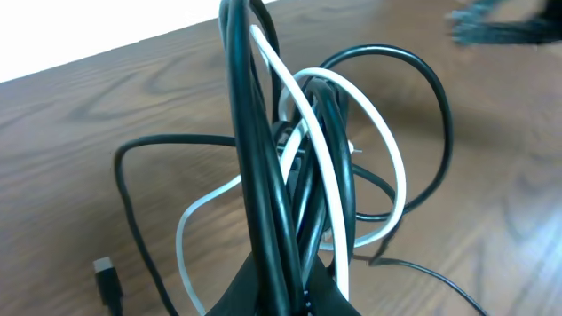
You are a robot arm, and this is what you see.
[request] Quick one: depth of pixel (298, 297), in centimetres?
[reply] roughly 6.1 centimetres
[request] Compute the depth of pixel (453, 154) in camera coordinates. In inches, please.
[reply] roughly 16.6 inches
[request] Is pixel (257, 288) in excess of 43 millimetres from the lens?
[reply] yes
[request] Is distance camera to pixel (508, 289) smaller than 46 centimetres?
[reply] yes
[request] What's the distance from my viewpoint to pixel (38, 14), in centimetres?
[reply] roughly 33.7 centimetres
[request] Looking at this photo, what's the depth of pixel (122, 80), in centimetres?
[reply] roughly 39.4 centimetres
